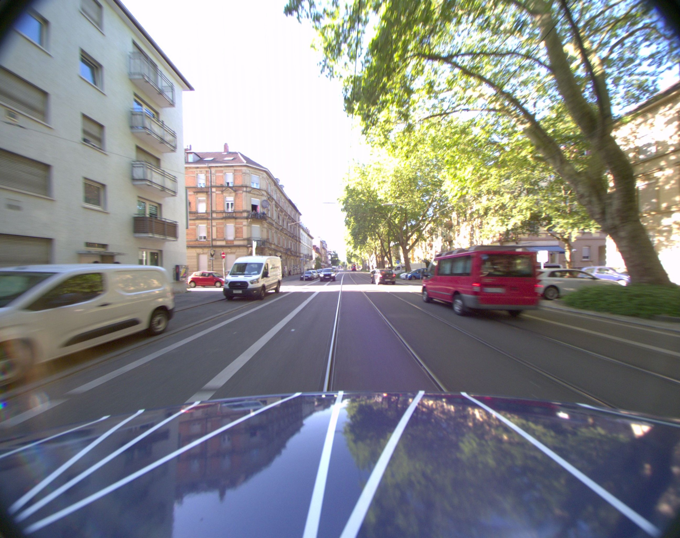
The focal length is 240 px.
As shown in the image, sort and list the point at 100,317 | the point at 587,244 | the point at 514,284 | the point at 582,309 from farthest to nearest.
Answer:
the point at 587,244
the point at 582,309
the point at 514,284
the point at 100,317

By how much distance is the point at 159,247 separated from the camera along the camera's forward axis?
1410 centimetres

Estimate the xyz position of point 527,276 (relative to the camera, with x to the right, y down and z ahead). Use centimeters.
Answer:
(470, 13, 602)

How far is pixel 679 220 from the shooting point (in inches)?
591

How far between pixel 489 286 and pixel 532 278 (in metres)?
1.28

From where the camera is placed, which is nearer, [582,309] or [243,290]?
[582,309]

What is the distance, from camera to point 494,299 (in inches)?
235

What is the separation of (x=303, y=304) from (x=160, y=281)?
5.99 m

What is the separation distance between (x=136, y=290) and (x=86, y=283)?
40.4 inches

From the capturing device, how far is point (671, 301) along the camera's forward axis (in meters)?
7.02

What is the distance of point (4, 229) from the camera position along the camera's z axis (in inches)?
302

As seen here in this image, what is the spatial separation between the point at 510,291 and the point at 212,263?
32.9 m

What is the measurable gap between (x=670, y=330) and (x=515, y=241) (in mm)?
29522

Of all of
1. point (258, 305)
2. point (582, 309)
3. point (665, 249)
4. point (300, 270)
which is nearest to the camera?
point (582, 309)

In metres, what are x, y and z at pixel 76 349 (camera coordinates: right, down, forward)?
(-4.73, 1.38, 4.27)

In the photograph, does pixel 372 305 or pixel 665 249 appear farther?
pixel 665 249

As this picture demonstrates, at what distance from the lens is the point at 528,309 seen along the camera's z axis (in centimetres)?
590

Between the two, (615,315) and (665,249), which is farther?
(665,249)

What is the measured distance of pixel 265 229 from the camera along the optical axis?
32.8 metres

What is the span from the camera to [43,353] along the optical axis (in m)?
3.76

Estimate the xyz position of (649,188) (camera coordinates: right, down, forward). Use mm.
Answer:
(21477, -5775, 16641)

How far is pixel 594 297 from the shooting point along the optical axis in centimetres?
856

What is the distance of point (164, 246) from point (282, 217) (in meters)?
29.3
